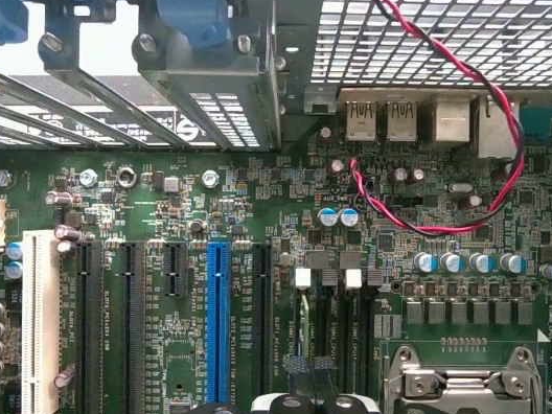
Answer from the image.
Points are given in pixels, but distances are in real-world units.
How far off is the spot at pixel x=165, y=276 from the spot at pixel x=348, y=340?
Roughly 9.0 centimetres.
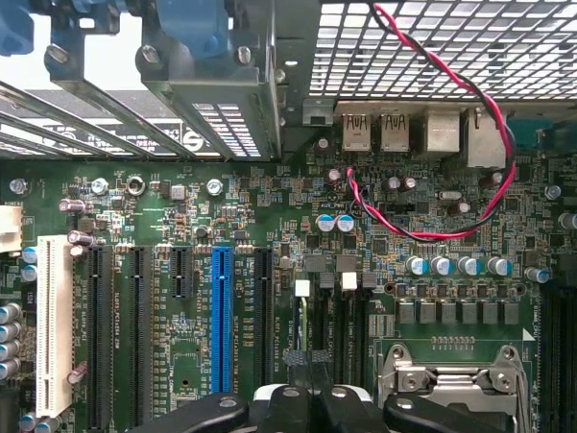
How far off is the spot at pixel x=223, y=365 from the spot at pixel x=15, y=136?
Roughly 13.2 centimetres.
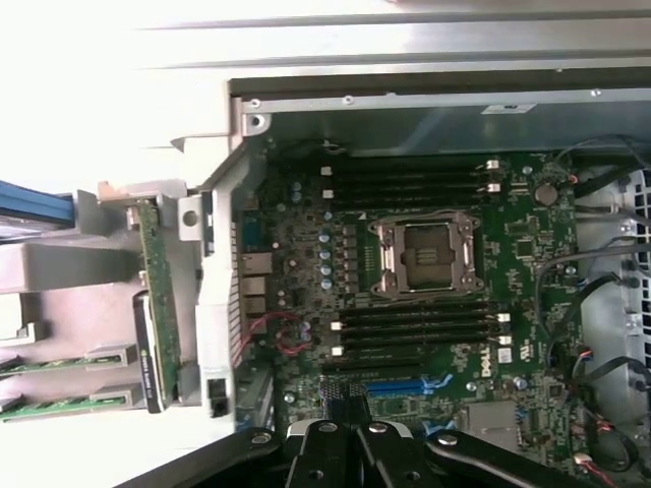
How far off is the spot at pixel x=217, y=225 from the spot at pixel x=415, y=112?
Roughly 14.1 centimetres.
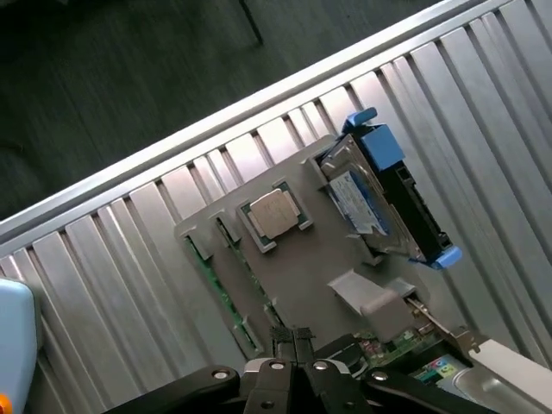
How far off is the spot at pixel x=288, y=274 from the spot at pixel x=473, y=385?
Roughly 20.1 centimetres.
